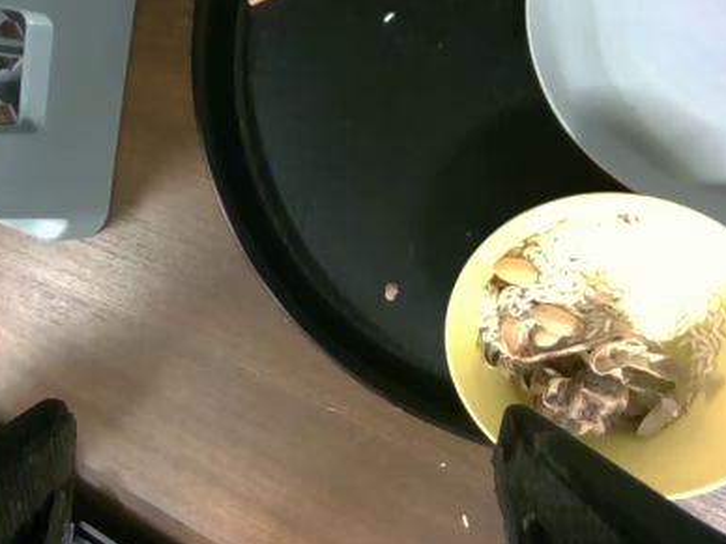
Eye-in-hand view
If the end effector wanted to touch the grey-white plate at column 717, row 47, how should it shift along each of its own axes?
Right by 172 millimeters; up by 31 millimeters; forward by 173 millimeters

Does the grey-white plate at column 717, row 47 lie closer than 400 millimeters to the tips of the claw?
Yep

